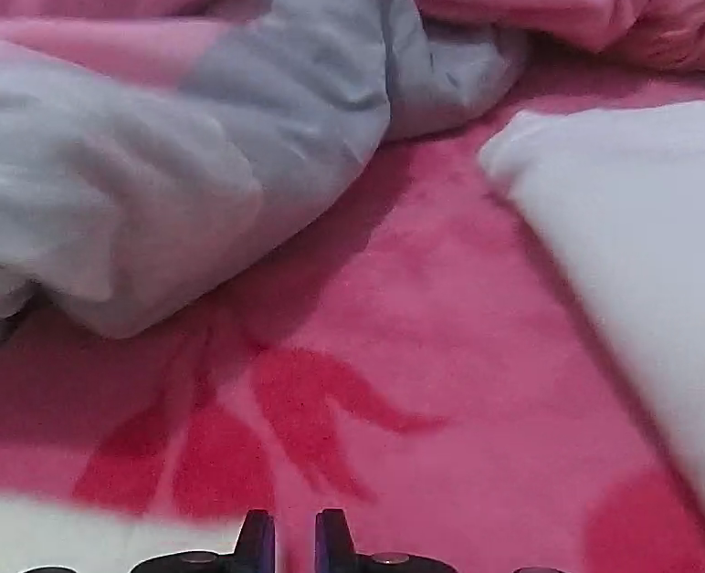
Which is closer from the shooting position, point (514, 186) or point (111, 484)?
point (111, 484)

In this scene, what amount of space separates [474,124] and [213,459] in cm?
23.2

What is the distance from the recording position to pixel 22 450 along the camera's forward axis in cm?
23.8

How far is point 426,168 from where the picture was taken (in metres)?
0.34

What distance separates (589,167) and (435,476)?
13.0 centimetres

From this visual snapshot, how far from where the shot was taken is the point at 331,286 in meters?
0.28

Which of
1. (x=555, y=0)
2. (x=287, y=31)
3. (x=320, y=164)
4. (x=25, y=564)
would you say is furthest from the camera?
(x=555, y=0)

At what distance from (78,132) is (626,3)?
0.31 metres

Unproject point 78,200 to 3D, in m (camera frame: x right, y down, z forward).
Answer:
(-0.077, -0.026, 0.183)

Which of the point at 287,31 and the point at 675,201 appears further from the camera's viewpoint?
the point at 287,31

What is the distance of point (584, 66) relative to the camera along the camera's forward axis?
0.39 m

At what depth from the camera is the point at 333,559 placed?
3.95 inches

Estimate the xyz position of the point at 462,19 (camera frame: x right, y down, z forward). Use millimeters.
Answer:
(63, -151, 363)

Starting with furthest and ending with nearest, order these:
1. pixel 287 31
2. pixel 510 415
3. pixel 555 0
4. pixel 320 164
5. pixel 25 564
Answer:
pixel 555 0 > pixel 287 31 > pixel 320 164 > pixel 510 415 > pixel 25 564

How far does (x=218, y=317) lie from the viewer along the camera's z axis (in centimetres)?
27.4

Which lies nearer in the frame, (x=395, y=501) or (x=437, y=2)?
(x=395, y=501)

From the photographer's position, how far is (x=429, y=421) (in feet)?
0.71

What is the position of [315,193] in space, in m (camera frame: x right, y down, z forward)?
(-0.014, -0.036, 0.266)

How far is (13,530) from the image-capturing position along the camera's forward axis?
0.18 m

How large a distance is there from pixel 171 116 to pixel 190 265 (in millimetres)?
54

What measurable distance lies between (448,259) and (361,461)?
0.335 ft

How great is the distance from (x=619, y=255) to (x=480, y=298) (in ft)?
0.20

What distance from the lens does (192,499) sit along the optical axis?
209mm
